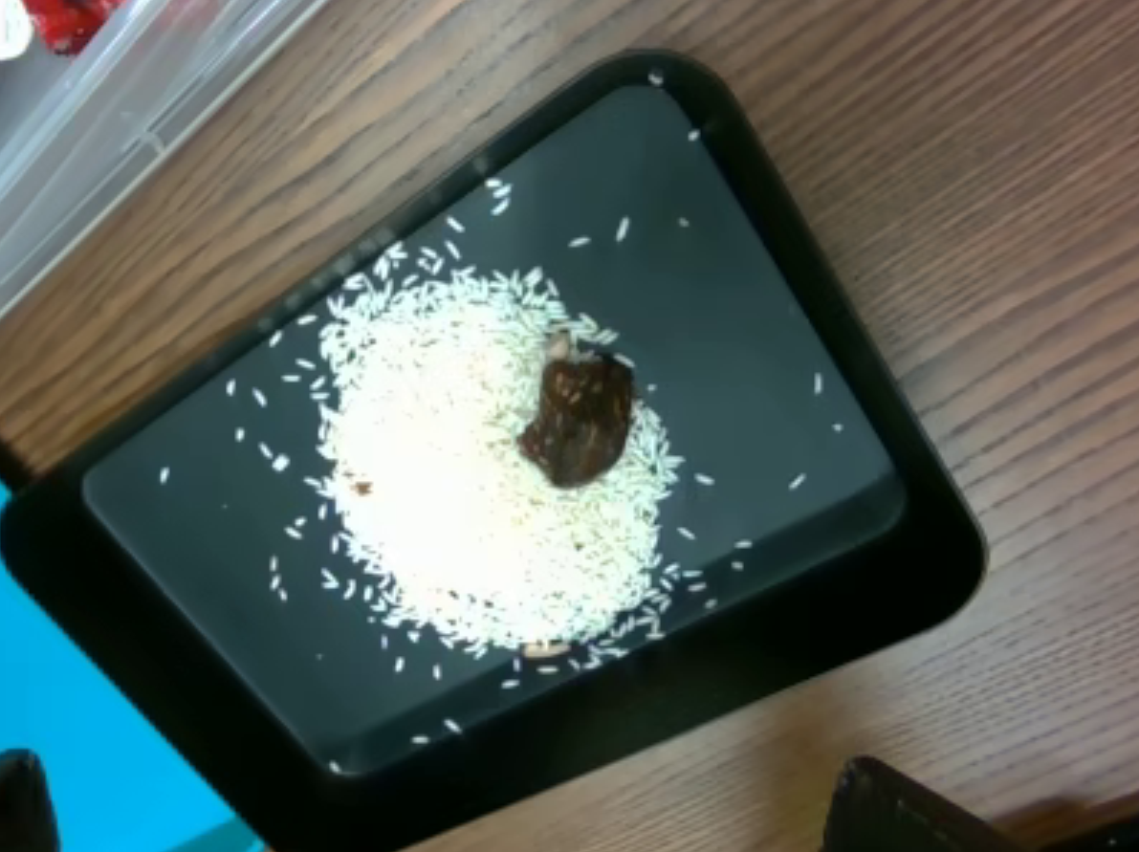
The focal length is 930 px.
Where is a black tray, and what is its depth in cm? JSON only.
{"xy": [253, 672], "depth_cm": 37.3}
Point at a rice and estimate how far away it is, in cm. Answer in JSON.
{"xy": [503, 557], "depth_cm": 33.0}
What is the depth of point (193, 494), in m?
0.341
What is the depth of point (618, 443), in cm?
29.0
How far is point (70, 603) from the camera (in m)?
0.331
